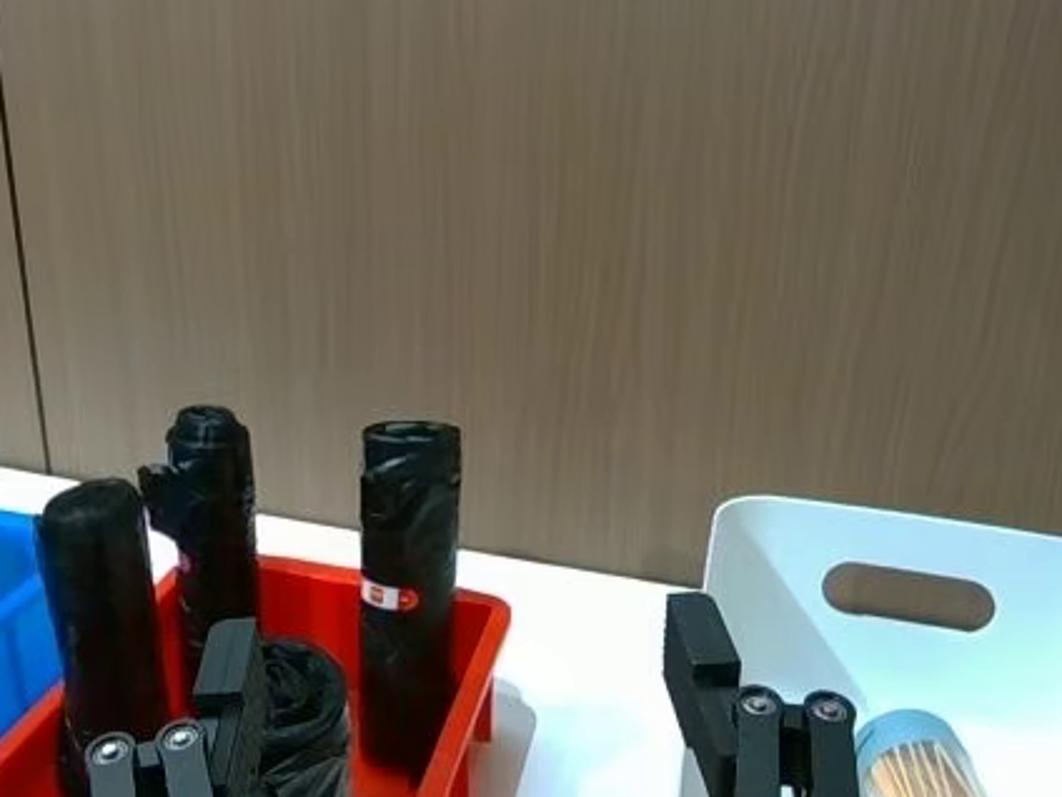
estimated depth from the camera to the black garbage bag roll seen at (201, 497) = 46.5 centimetres
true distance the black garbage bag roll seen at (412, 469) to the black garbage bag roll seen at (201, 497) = 10.5 centimetres
